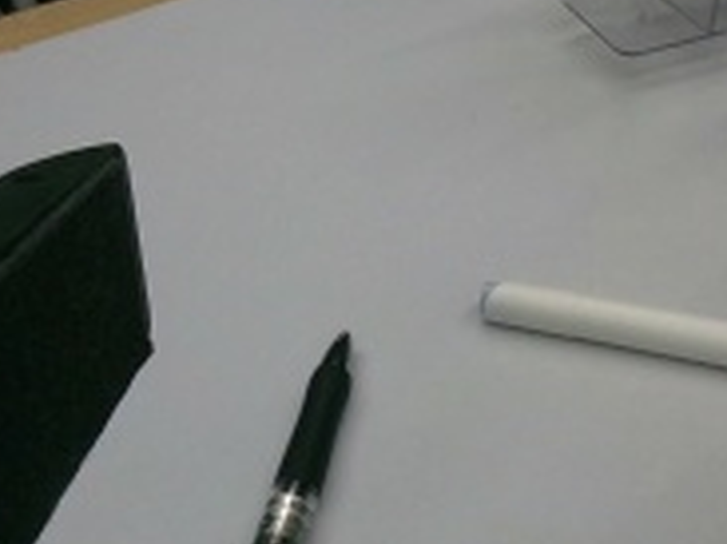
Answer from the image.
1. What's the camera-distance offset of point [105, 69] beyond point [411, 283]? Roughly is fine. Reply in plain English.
Roughly 147 millimetres.
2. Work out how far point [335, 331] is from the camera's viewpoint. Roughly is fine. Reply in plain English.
Looks like 269 millimetres.
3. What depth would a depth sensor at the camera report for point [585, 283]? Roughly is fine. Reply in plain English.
Its depth is about 268 millimetres.
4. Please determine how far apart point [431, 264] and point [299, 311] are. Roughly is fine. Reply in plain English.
approx 46 millimetres
